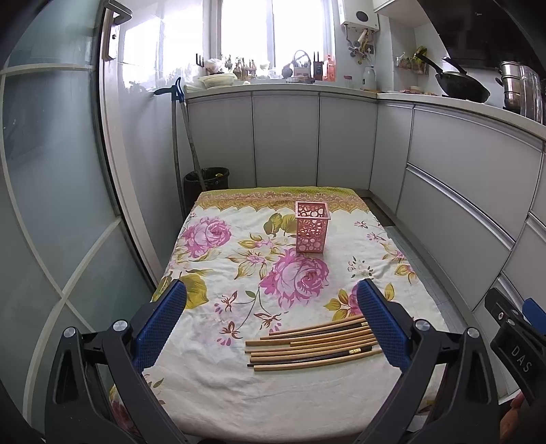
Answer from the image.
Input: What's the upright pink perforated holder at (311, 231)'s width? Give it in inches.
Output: It's about 2.7 inches across.
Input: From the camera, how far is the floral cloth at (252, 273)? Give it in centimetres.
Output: It's roughly 44.3 centimetres from the lens.
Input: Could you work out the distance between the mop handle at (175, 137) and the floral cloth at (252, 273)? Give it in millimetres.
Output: About 678 millimetres.
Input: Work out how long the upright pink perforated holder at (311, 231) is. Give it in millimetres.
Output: It measures roughly 123 millimetres.
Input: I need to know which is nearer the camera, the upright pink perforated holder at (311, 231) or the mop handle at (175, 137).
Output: The upright pink perforated holder is closer.
